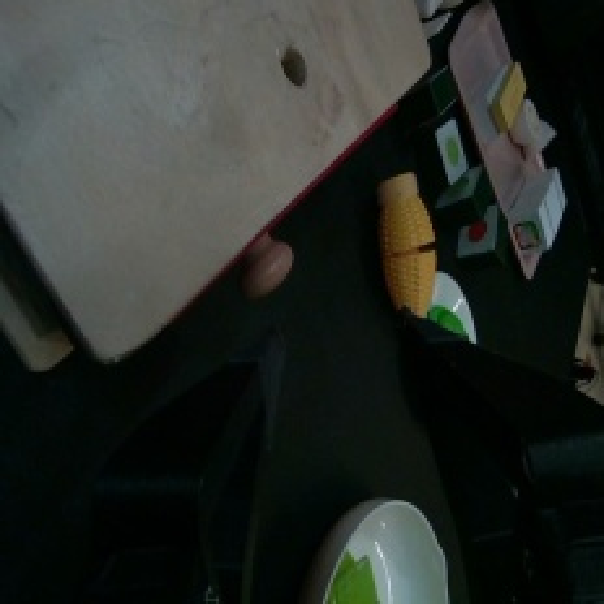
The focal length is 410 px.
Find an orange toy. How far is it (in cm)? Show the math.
Pixel: (407, 230)
Endpoints: (381, 248), (432, 242)
Size in the image = sqrt((432 - 381)**2 + (248 - 242)**2) = 51 px
True size ~ 3.5 cm
Distance = focal length * true size / size in the image = 410 * 3.5 / 51 = 28.1 cm
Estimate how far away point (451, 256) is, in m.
0.36
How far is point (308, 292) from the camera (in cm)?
24.4
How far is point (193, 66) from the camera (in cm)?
9.0
